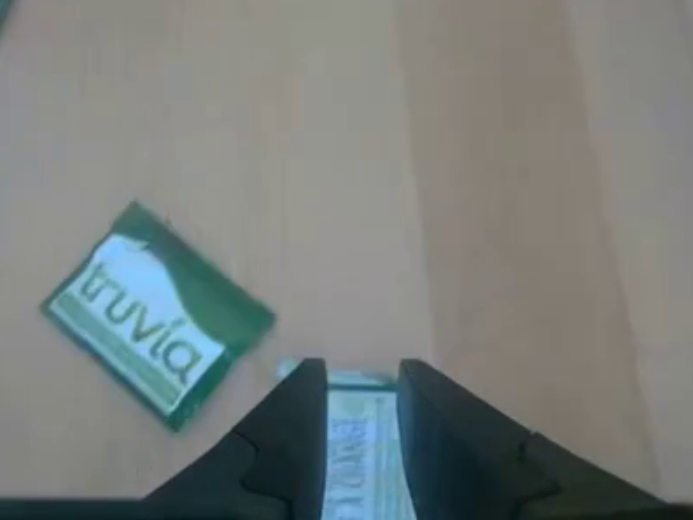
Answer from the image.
If the robot picked up the green packet at (x=160, y=316), which horizontal direction would it need to carry it to reach the pale packet at (x=359, y=464)?
A) left
B) right

B

Image-space vertical direction of the green packet at (x=160, y=316) relative to the pale packet at (x=359, y=464): up or down?
A) up
B) down

A

With a forward move of 0.9 cm, do the fingertips end up beyond where they'd be level with the pale packet at (x=359, y=464)?
A) No
B) Yes

A

